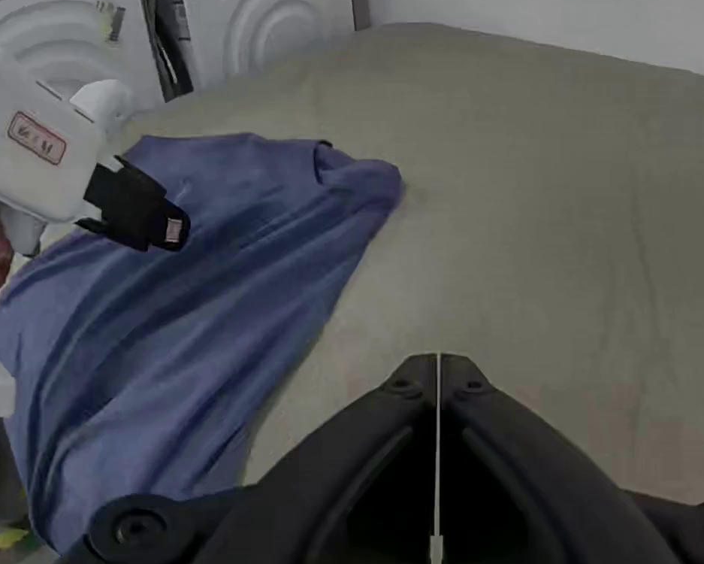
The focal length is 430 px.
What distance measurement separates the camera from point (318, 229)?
384 millimetres

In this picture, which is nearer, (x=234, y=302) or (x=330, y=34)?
(x=234, y=302)

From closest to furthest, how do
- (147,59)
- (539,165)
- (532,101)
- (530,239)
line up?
(530,239) → (539,165) → (532,101) → (147,59)

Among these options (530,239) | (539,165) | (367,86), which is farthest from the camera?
(367,86)

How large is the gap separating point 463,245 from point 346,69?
1.903 ft

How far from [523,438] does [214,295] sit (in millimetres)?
312

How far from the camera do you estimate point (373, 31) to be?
101.5 cm

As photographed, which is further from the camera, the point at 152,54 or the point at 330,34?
the point at 330,34

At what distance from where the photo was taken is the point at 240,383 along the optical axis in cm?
29.3

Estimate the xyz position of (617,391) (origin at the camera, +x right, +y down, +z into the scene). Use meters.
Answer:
(0.159, 0.078, 0.231)

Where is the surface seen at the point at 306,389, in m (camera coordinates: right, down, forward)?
(-0.031, 0.072, 0.285)

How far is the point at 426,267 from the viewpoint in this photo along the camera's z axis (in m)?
0.34

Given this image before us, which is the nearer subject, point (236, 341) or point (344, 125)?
point (236, 341)

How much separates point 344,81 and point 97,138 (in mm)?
561

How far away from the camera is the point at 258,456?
10.05 inches

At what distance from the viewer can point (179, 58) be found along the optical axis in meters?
0.91

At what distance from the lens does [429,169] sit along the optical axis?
17.82 inches

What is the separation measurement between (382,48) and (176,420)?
87.2cm

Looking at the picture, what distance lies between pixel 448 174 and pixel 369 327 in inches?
8.43

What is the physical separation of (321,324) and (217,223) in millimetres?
167

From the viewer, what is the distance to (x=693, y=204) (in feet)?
1.08

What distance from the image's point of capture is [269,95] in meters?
0.71

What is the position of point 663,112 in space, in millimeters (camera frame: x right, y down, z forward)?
(469, -238, 490)
